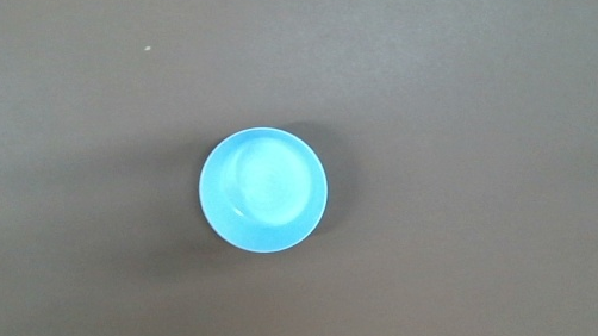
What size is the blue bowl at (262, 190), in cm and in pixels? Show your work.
Actual size ≈ 12.4 cm
Edges: (198, 190), (328, 190)
Size in the image = 328 - 198 = 130 px
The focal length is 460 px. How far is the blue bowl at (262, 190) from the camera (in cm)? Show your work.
Distance from the camera = focal length × actual size / size in the image = 460 × 12.4 / 130 = 43.9 cm
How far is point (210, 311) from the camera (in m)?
0.514
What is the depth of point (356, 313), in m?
0.516
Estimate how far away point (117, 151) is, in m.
0.469
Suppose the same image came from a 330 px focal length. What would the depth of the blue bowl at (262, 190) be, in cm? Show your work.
Distance from the camera = focal length × actual size / size in the image = 330 × 12.4 / 130 = 31.5 cm
